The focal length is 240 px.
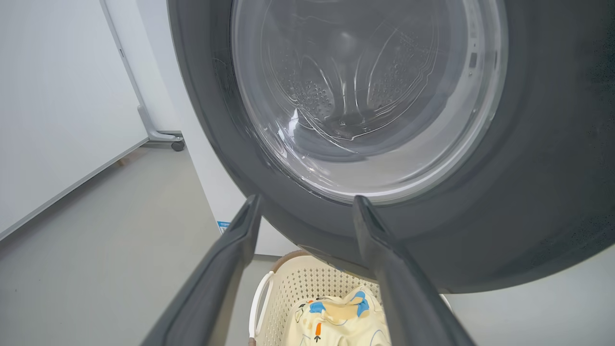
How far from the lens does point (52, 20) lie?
75.4 centimetres

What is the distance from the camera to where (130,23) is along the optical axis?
3.138ft

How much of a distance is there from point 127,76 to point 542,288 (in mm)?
1599

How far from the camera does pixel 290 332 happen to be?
41.6 centimetres

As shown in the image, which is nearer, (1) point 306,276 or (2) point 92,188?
(1) point 306,276

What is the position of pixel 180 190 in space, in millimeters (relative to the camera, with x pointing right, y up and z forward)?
(-472, -88, 893)

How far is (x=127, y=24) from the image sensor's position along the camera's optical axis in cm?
96.0

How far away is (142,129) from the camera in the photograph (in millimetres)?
1164

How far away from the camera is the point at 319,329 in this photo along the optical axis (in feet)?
1.202

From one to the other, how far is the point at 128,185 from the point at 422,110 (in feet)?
3.578

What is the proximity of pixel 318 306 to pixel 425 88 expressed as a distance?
376 millimetres

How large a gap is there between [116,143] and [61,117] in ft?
0.764

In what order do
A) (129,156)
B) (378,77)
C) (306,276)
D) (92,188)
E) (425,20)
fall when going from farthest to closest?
(129,156) > (92,188) > (306,276) > (378,77) > (425,20)

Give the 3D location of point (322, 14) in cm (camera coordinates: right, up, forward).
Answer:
(2.2, 20.0, 30.6)

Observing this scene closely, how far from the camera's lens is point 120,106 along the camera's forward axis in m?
1.038

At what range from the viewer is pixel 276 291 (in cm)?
42.7

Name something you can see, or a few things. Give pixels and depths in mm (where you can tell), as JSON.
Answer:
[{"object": "basket", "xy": [288, 293], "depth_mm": 459}, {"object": "door", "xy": [528, 192]}]

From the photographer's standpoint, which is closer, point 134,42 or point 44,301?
point 44,301
